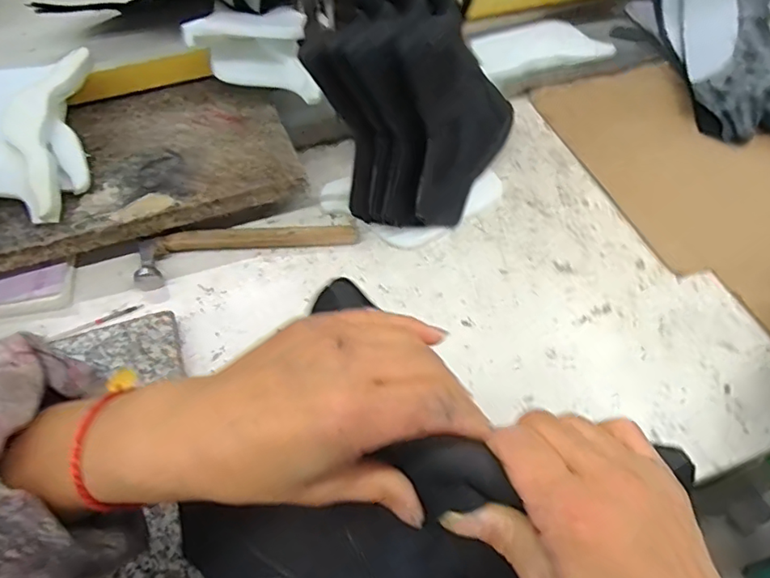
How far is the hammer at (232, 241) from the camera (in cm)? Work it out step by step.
Edge pixels: (133, 275), (353, 225)
Real size across the view ≈ 24.9 cm
Size in pixels = √((353 - 133)² + (275 - 225)²) = 226 px
Focal length ≈ 550 px
Depth = focal length · real size / size in pixels = 550 · 24.9 / 226 = 60.6 cm
